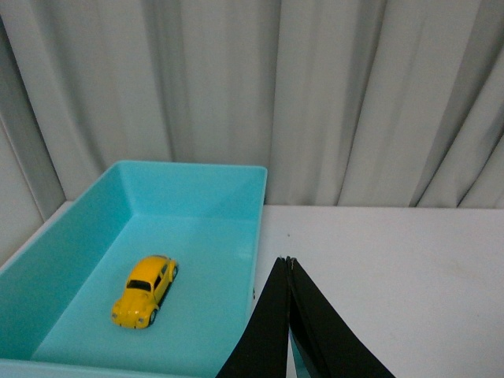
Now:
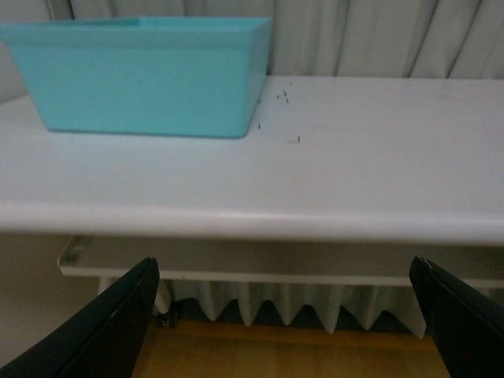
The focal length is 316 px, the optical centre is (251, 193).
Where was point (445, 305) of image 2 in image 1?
on the gripper
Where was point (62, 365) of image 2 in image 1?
on the gripper
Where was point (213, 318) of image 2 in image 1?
hidden
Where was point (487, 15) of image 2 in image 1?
out of view
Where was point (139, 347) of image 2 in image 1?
on the gripper
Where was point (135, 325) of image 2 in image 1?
on the gripper
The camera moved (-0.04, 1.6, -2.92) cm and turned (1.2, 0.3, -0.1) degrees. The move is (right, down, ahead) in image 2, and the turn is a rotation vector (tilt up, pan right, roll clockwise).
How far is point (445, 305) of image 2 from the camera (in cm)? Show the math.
Same point in image 1: it moves with the camera, so can't triangulate
Estimated depth: about 8.3 cm
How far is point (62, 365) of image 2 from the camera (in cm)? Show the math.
Same point in image 1: it moves with the camera, so can't triangulate
Estimated depth: about 5.9 cm
